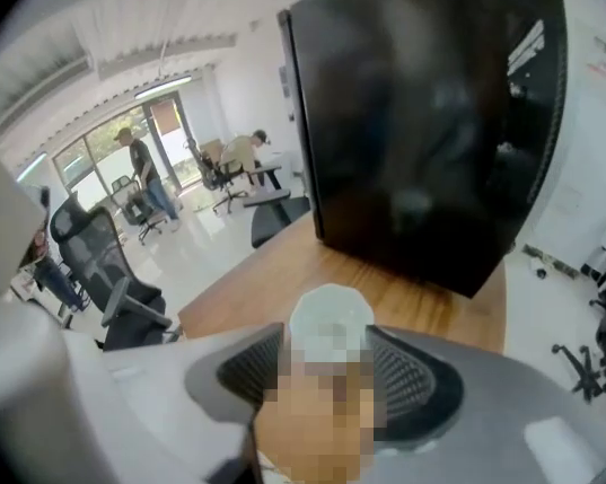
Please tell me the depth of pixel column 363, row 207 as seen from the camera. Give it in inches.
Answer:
roughly 10.8 inches
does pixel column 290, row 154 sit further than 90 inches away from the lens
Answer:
yes
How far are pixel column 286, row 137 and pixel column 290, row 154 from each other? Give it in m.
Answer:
roughly 0.302 meters
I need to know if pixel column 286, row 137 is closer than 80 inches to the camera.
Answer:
no
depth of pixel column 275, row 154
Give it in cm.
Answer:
roughly 293.3 centimeters
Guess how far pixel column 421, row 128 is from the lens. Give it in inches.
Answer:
roughly 5.7 inches
